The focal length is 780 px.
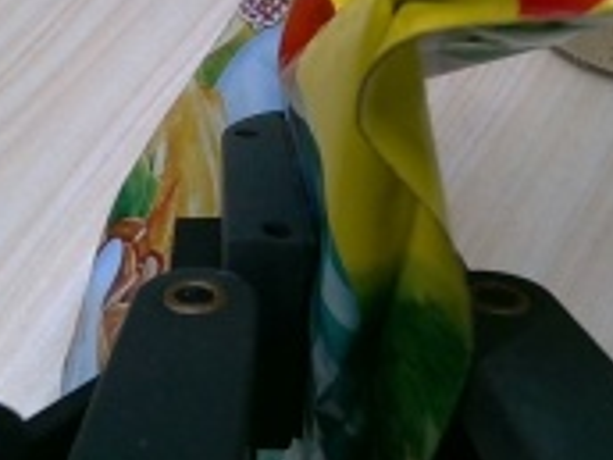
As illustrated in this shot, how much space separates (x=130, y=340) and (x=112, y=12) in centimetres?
19.6

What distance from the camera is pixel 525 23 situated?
63mm

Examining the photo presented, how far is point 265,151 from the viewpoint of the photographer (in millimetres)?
96

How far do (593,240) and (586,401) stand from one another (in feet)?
0.450

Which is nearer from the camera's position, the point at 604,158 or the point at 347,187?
the point at 347,187

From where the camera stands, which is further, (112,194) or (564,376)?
(112,194)

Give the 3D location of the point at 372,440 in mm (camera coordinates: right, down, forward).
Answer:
(6, 21, 80)

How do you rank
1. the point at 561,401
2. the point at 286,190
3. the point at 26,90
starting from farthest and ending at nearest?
the point at 26,90, the point at 286,190, the point at 561,401

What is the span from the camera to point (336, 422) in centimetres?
8.0

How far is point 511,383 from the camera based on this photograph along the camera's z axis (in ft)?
0.221

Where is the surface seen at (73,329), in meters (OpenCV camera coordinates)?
(-0.058, 0.025, 0.190)

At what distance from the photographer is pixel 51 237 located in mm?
205

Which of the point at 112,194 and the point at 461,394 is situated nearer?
the point at 461,394

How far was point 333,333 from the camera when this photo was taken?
0.256 ft

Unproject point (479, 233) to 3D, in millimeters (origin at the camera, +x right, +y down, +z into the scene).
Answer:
(43, 1, 197)

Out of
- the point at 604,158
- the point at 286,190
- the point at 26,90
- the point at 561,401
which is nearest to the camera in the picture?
the point at 561,401

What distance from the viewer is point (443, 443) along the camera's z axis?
77 mm

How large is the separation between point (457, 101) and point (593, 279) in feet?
0.196

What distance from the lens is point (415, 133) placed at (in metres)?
0.068

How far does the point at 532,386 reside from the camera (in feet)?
0.220

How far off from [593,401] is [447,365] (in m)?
0.012

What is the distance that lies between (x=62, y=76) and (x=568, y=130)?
0.148 metres

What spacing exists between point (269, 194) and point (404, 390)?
2.7 cm
